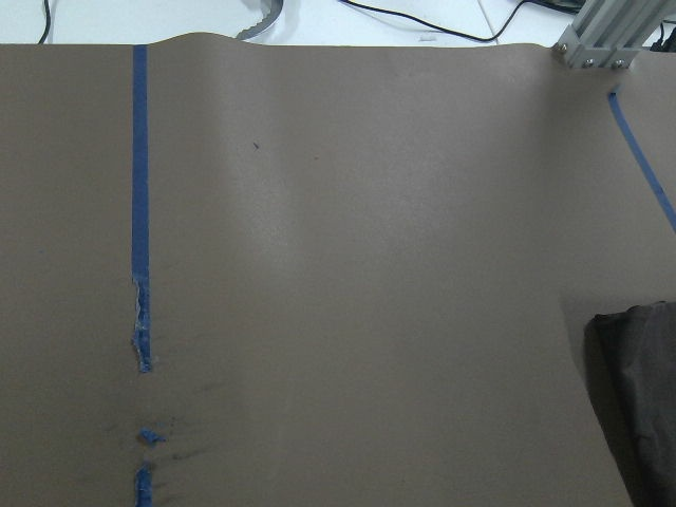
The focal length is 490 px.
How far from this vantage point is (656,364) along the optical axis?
1.044ft

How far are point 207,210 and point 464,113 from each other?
0.223 meters

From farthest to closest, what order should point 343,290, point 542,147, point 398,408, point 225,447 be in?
point 542,147 > point 343,290 > point 398,408 > point 225,447

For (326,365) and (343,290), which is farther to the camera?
(343,290)

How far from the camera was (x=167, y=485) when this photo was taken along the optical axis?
0.248 meters

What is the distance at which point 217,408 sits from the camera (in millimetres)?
268

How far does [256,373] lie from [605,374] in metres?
0.222

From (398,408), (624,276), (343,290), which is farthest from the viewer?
(624,276)

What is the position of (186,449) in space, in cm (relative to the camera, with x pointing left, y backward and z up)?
(8.0, -25.7, -10.1)

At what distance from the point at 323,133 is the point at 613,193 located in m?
0.233

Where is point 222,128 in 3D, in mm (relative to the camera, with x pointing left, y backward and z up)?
(84, -355, 93)

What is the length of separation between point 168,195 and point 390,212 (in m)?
0.150

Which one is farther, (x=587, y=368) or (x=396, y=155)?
(x=396, y=155)

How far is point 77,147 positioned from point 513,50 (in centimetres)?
37.3

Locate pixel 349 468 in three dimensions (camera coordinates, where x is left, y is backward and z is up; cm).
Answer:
(-0.6, -26.5, -11.4)

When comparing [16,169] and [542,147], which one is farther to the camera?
[542,147]

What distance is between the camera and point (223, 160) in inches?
13.50

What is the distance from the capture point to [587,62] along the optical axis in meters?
0.437

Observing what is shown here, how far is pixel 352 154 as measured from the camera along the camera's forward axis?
1.194 ft

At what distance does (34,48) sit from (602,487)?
0.481 meters

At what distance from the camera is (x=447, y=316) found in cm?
31.6

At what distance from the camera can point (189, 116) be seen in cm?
35.5

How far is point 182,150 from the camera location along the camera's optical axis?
1.119 feet
